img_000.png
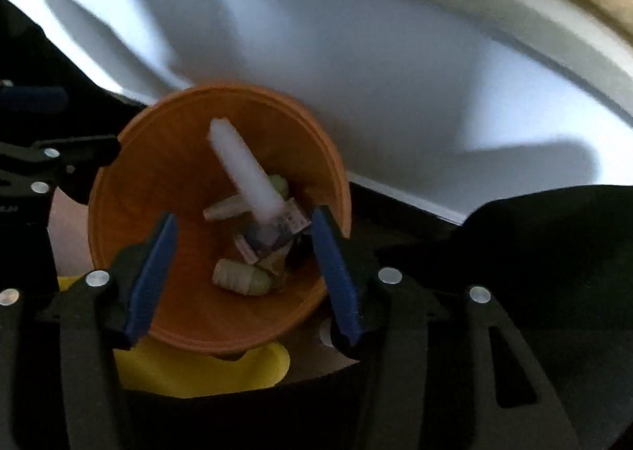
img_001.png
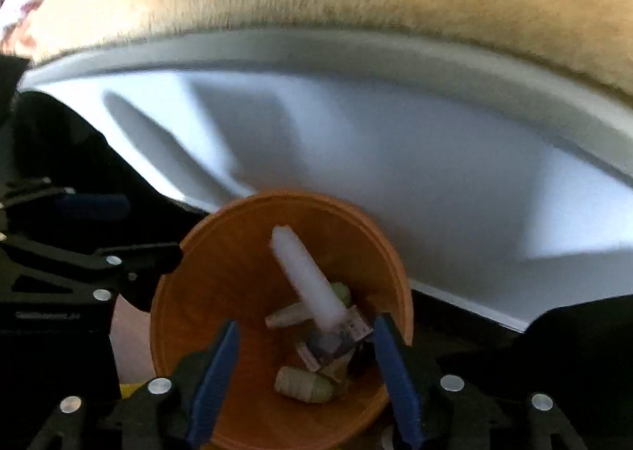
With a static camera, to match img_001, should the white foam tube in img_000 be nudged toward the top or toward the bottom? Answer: toward the bottom
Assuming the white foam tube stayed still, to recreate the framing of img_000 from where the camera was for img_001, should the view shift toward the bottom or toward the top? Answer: toward the bottom
